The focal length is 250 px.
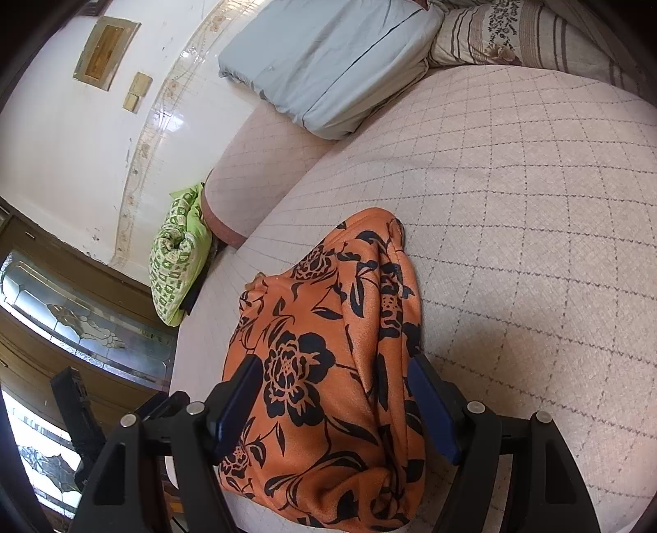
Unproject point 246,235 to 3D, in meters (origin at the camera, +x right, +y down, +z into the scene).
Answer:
(-0.267, -0.167, 0.751)

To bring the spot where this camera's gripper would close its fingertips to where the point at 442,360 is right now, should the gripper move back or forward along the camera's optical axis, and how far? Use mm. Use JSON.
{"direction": "forward", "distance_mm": 24}

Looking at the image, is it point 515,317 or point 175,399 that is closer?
point 515,317

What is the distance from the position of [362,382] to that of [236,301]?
0.460 metres

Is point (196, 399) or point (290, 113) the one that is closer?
point (290, 113)

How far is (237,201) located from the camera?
2.195 feet

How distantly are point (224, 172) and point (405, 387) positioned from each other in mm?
740

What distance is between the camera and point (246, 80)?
41.5 centimetres

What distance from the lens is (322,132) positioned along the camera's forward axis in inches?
15.92

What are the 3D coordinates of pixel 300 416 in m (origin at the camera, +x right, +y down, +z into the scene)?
(-0.021, 0.082, 0.148)

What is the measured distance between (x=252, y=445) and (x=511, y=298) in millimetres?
212

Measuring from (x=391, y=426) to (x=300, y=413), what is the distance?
0.194 ft

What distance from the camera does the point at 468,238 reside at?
0.175 m

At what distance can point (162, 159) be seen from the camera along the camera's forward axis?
0.793m

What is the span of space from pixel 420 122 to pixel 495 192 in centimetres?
19.4

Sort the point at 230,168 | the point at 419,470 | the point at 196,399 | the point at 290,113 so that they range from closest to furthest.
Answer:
the point at 419,470, the point at 290,113, the point at 196,399, the point at 230,168

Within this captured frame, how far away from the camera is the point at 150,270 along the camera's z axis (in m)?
0.751

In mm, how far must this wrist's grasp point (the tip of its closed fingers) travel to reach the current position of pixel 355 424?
40

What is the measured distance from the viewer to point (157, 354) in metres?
1.170

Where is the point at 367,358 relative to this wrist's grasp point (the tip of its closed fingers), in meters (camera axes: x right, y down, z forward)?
(0.020, 0.004, 0.015)

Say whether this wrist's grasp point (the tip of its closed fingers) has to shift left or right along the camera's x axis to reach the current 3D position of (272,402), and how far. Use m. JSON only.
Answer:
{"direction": "left", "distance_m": 0.046}

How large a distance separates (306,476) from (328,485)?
0.019 m

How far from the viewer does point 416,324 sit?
0.539 feet

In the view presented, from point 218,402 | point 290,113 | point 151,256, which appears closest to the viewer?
point 218,402

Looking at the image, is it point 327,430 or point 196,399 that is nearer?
point 327,430

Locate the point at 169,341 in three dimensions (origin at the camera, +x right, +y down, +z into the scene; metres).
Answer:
(-0.966, 0.313, 1.256)

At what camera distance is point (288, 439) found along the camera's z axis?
0.472 feet
